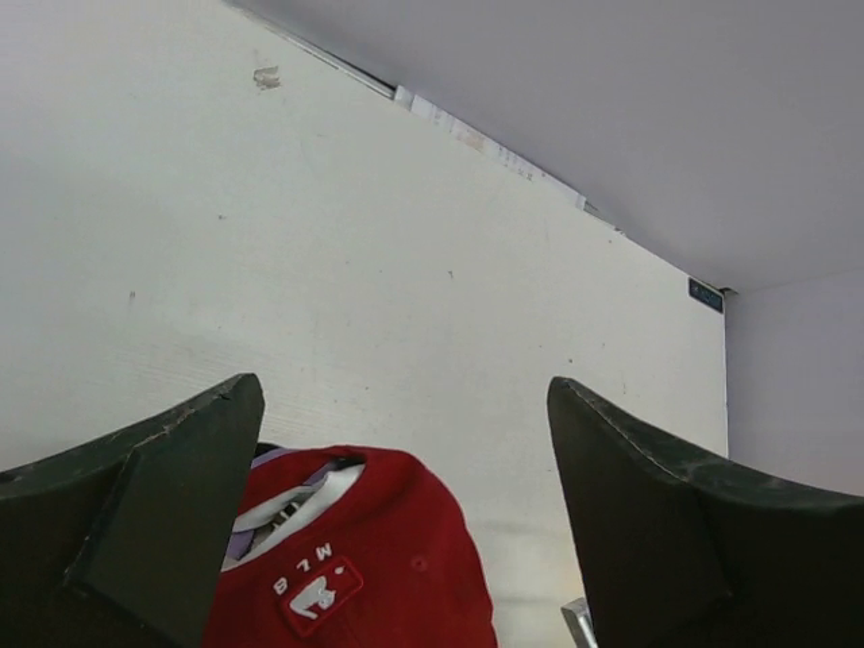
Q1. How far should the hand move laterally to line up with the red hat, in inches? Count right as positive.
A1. -0.5

